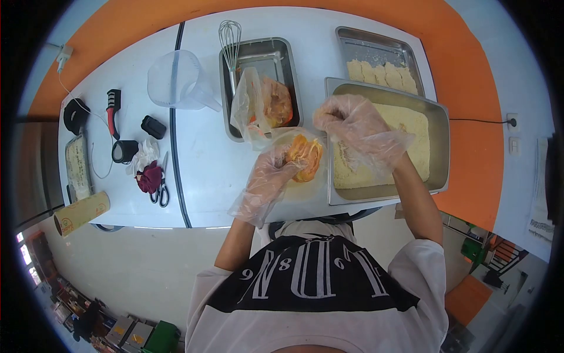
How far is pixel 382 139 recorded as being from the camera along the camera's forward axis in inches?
8.87

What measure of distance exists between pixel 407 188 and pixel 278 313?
279 mm

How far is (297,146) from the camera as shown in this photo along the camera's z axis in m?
0.303

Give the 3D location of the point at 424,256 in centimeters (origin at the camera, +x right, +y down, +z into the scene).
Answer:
(25.9, 14.6, 23.6)

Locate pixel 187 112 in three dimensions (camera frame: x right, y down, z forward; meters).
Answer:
(-0.321, -0.216, 0.499)

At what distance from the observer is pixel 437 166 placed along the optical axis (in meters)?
0.531

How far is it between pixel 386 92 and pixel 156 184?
0.791 metres

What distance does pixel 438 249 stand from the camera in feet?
0.793

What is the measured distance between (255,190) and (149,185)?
1.452 ft

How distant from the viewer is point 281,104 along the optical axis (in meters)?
0.449

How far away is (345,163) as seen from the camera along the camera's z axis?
535mm

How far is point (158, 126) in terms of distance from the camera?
0.477 metres

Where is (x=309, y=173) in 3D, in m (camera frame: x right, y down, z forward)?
(0.043, -0.009, 0.324)

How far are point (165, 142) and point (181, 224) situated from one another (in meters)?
0.291

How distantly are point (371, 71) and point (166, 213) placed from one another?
89.7 centimetres

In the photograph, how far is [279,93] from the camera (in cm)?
42.9

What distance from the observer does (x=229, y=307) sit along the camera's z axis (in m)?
0.233

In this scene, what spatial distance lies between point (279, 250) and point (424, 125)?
28.47 inches
